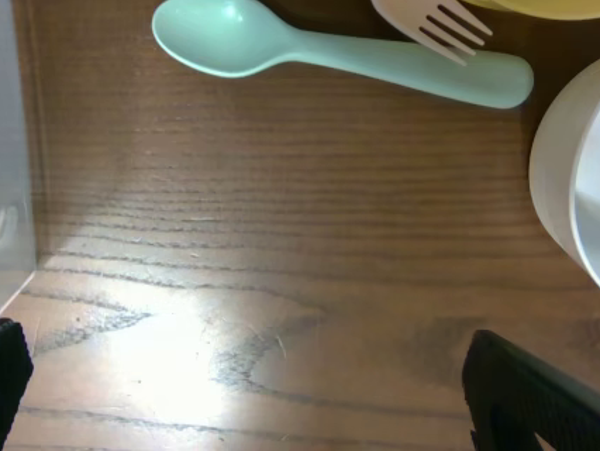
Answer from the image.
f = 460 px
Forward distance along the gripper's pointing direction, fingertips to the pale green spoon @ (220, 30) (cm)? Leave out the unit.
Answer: 12.5
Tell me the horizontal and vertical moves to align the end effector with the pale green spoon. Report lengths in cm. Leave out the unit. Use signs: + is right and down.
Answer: -0.8, -5.5
